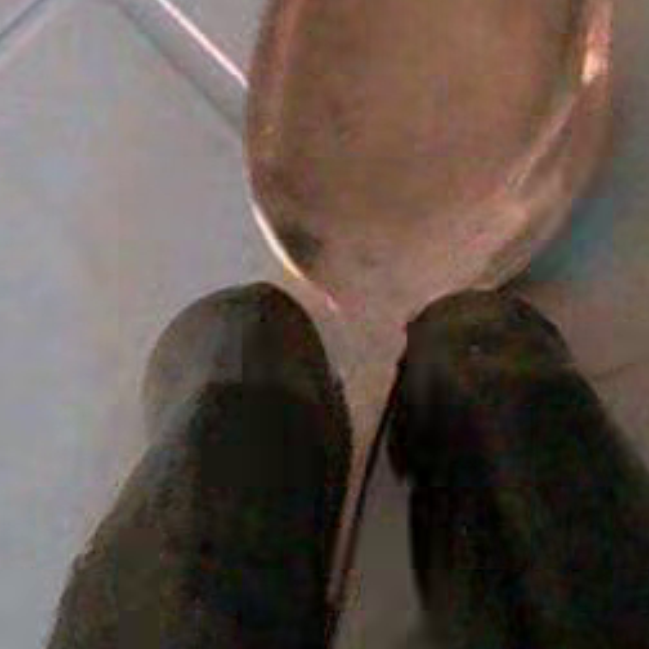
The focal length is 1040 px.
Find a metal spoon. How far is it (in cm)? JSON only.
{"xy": [428, 75], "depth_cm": 11.0}
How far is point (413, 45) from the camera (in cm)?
11.1
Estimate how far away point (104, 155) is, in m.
0.129
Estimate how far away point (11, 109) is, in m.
0.138
